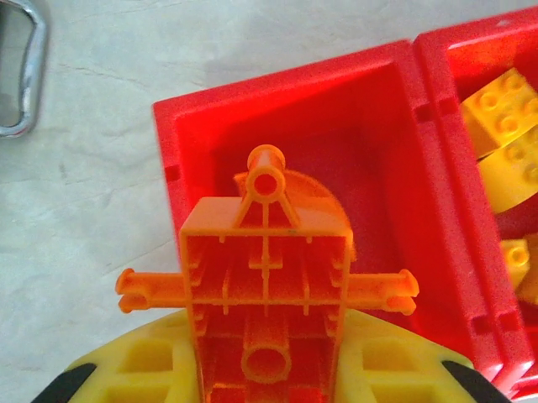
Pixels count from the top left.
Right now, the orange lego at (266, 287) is 3.2 centimeters from the gripper tips.
